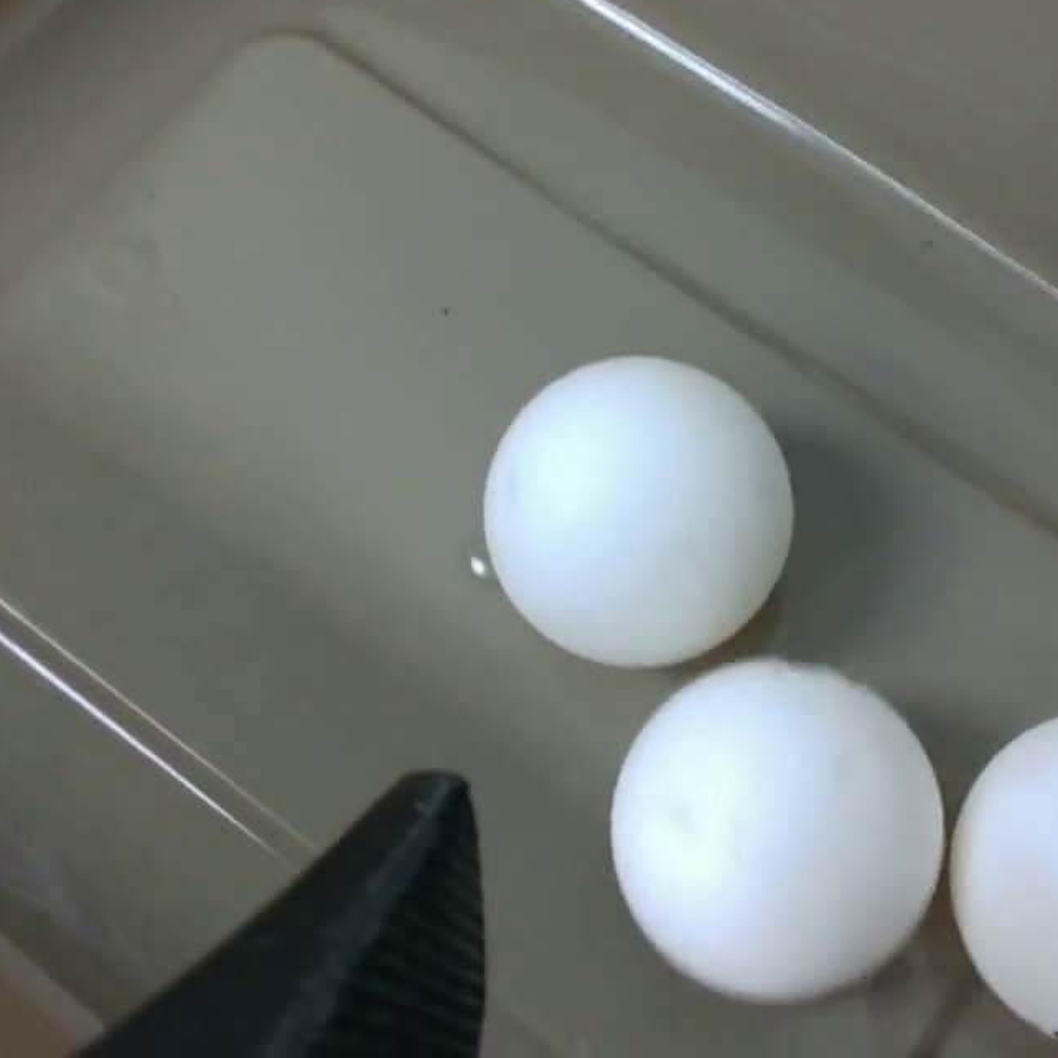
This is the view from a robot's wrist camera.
Query: I'm curious how wide the ball at x=778, y=800 is.
Result: 3.8 centimeters
Query: Estimate how far from the lens the ball at x=778, y=800 is.
Result: 16.4 centimeters
